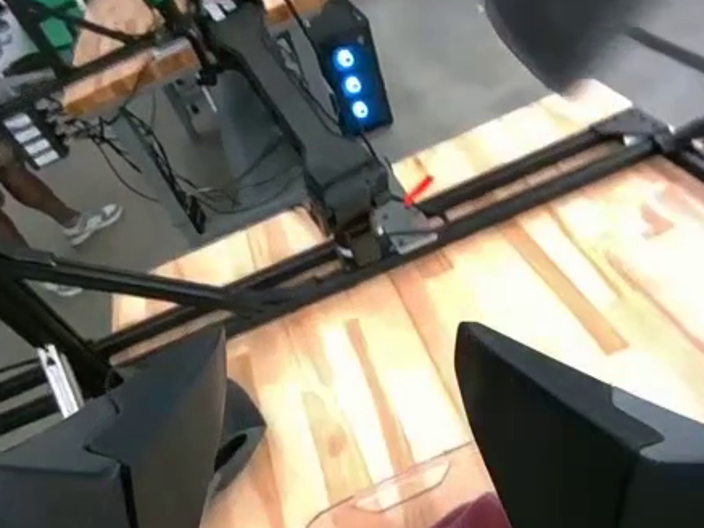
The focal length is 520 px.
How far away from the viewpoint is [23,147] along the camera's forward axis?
58.20 inches

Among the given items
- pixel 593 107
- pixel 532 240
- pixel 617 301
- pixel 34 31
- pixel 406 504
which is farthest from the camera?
pixel 34 31

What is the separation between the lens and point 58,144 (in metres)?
1.509

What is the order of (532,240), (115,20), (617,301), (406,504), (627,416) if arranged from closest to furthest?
(627,416) < (406,504) < (617,301) < (532,240) < (115,20)

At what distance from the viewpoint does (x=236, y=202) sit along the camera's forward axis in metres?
1.817

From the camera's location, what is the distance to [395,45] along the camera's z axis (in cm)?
287.0

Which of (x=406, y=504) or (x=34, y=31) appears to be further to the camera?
(x=34, y=31)

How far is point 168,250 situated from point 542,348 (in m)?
1.827

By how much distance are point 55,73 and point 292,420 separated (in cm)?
142.0

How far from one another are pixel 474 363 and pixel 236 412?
1.537 ft

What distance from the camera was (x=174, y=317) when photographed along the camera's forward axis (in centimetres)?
65.5

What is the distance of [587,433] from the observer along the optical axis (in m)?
0.069

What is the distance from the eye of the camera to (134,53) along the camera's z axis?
1427 mm

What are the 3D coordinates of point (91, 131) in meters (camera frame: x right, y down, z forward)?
(-0.768, -0.391, 1.473)

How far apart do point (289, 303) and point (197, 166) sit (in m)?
1.888

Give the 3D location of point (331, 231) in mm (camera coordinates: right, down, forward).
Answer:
(-25, -36, 579)

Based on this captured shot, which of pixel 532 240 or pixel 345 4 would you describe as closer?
pixel 532 240

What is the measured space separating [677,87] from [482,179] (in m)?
1.776

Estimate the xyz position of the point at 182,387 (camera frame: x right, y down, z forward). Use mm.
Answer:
(-25, 18, 75)

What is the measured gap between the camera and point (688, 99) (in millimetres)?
1971

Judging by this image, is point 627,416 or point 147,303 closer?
point 627,416

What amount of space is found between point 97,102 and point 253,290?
3.440 ft

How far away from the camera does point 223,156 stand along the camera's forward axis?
232.8 cm
